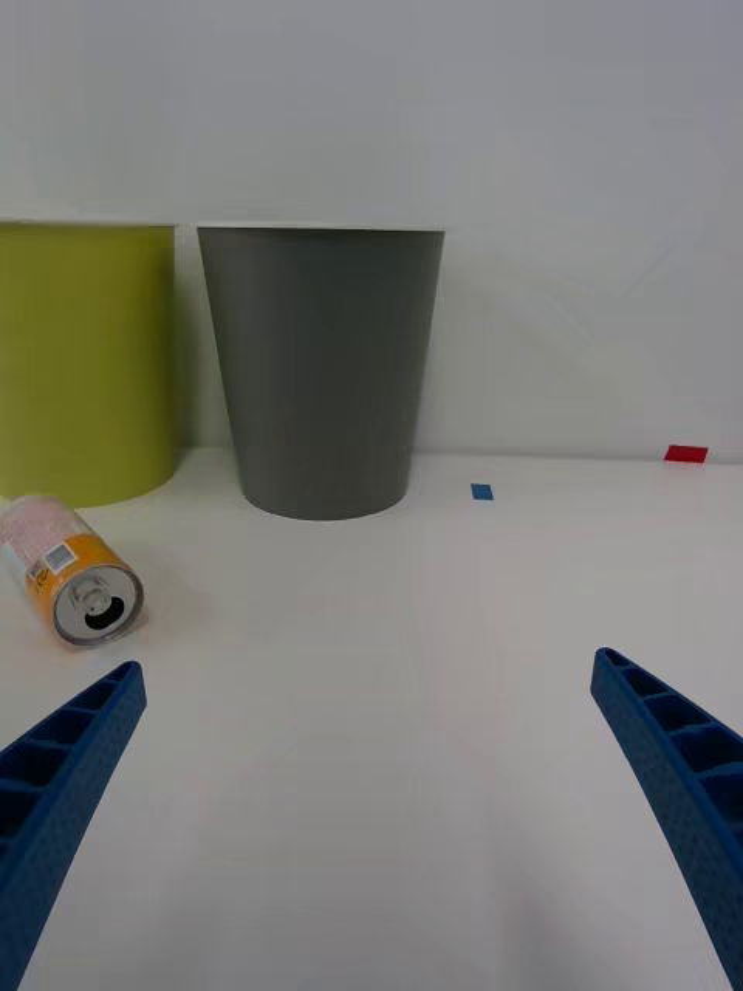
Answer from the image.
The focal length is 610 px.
Q: width check, the gray bin at pixel (321, 363) vs 0.1 m: is it wider
(A) Yes
(B) No
A: (A)
Q: Camera distance of the can at pixel (78, 586)?
(A) 0.481 m
(B) 0.233 m
(C) 0.335 m
(D) 0.691 m
A: (C)
